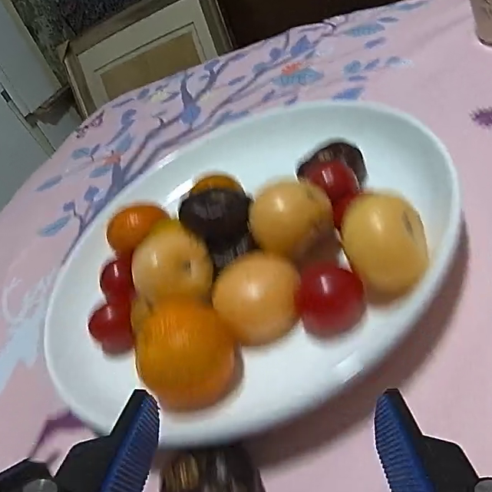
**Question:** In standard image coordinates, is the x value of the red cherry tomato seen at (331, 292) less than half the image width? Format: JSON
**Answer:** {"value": "no"}

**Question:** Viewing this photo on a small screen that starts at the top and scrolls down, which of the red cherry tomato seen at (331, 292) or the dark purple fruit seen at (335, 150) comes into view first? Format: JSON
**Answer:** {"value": "the dark purple fruit"}

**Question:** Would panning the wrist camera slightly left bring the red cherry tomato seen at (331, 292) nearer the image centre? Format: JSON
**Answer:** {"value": "no"}

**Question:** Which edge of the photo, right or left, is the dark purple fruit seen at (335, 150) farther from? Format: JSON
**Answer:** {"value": "left"}

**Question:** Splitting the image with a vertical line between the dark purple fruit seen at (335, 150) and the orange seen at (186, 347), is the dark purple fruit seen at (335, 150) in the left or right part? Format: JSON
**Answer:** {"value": "right"}

